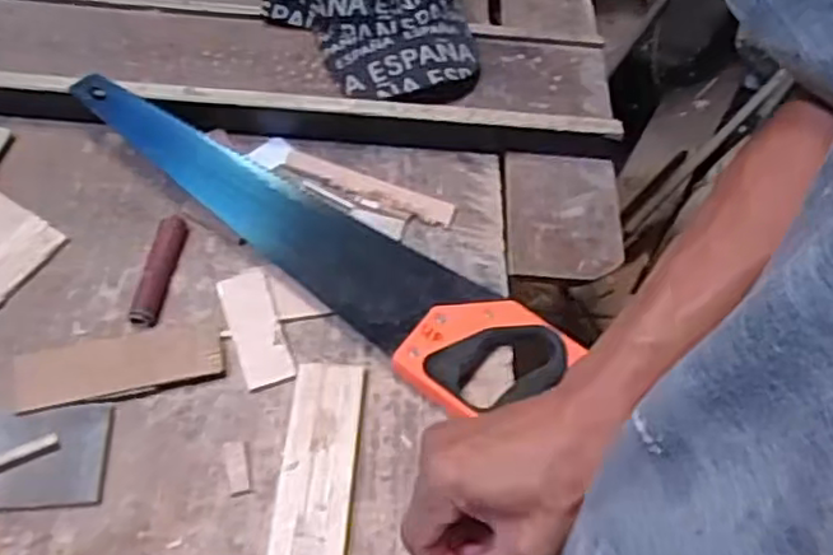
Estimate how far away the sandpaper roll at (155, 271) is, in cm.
67.6
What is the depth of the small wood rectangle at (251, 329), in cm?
65.6
